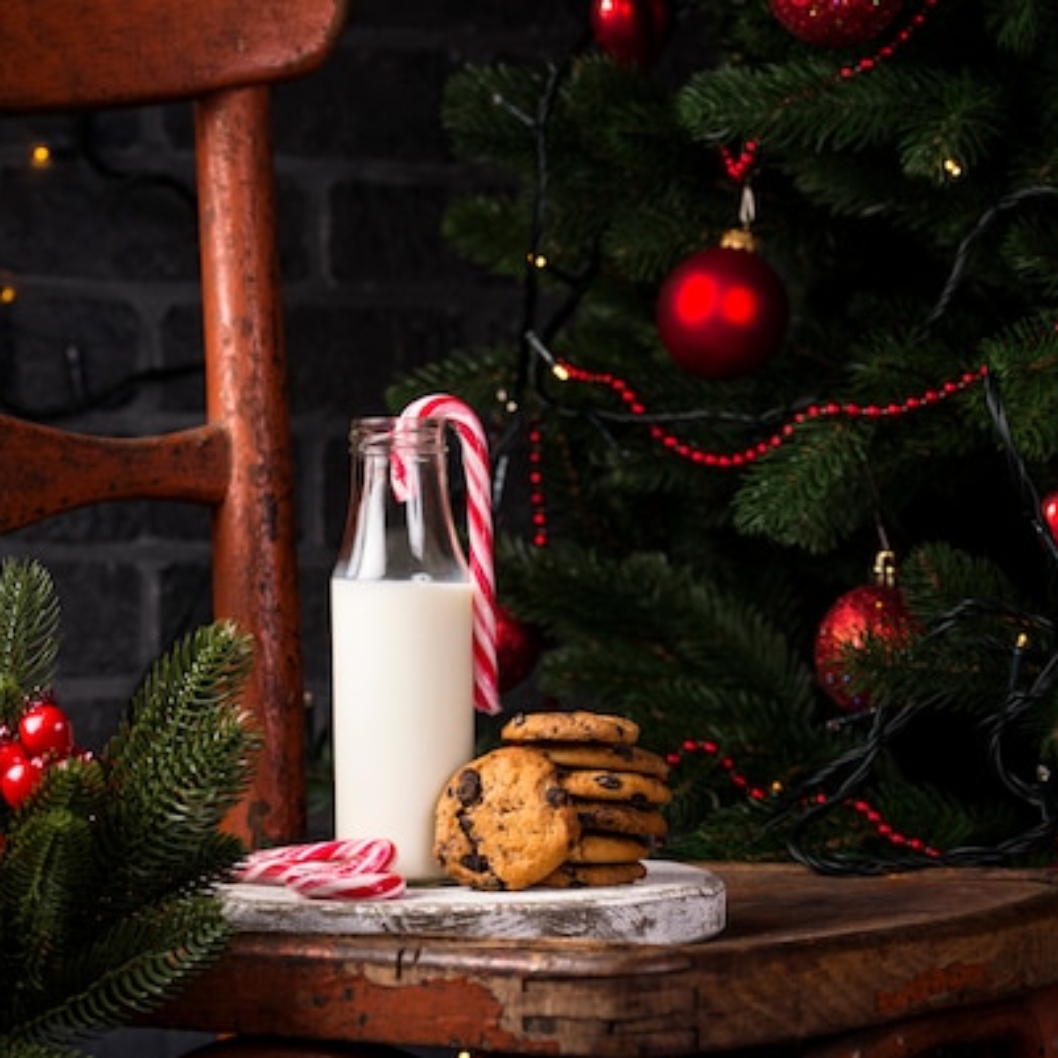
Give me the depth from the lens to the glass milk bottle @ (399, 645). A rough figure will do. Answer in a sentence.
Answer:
The glass milk bottle @ (399, 645) sits 146 cm from the camera.
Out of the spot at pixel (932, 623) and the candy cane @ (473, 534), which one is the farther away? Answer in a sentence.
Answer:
Seen from the camera, of the spot at pixel (932, 623) and the candy cane @ (473, 534) the further one is the spot at pixel (932, 623).
